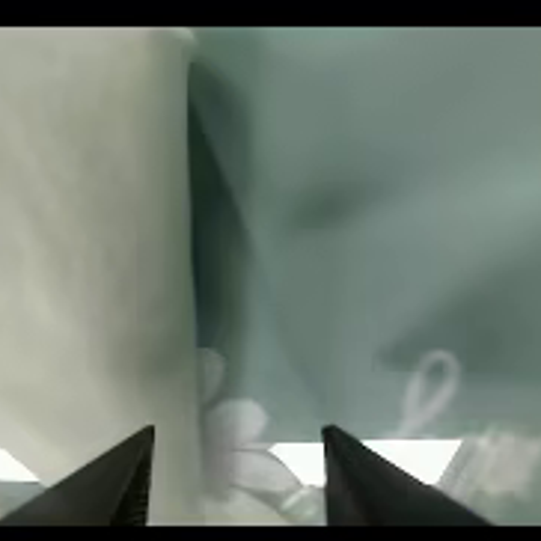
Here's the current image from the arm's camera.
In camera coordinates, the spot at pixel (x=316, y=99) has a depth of 150 mm.
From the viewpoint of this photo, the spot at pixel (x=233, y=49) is 156 mm away.
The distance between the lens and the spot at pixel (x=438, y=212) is 145 mm.
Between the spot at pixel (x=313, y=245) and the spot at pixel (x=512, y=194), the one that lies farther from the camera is the spot at pixel (x=313, y=245).
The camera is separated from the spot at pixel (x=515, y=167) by 133 mm.
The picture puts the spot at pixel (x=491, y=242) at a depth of 141 mm.
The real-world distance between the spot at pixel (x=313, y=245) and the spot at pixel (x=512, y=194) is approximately 48 mm.
